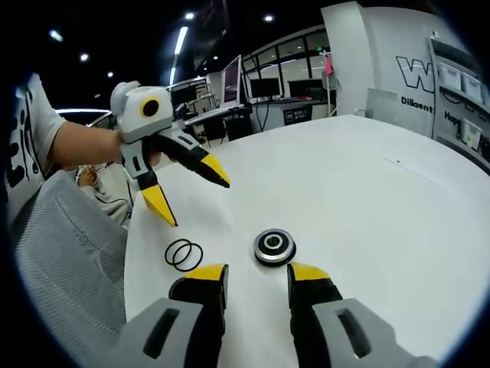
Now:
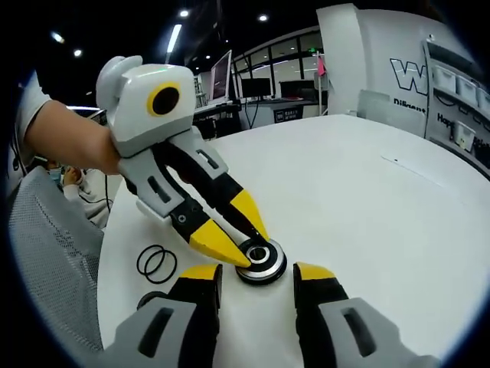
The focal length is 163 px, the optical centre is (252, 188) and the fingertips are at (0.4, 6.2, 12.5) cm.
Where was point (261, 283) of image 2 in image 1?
[275, 265]
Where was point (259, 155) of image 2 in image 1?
[271, 158]
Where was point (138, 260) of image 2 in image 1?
[166, 252]
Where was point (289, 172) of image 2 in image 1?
[298, 174]
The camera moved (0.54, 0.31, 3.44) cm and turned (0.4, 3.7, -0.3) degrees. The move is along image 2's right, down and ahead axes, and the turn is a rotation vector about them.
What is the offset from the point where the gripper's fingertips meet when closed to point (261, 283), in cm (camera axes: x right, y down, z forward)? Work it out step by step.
Same point in image 1: (275, 265)
Lens distortion: too large to triangulate
Depth by eye ≈ 11.4 cm
Right of the camera ≈ 0.7 cm
Down from the camera ≈ 7.6 cm
Offset = (right, down, depth) − fingertips = (0.7, 7.6, 11.4) − (0.4, 6.2, 12.5) = (0.3, 1.4, -1.1) cm
Between the fingers? maybe
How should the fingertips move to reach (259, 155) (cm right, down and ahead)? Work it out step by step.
Same point in image 1: (271, 158)
Lens distortion: small
Without the rotation = (271, 158) rotated by (-0.4, -3.7, 0.3) degrees = (261, 159)
Shift in y = 159 − 155 = 4 px, too small to triangulate
Depth by eye ≈ 35.2 cm
Right of the camera ≈ 1.6 cm
Down from the camera ≈ -7.3 cm
Offset = (right, down, depth) − fingertips = (1.6, -7.3, 35.2) − (0.4, 6.2, 12.5) = (1.2, -13.5, 22.7) cm
Between the fingers? no
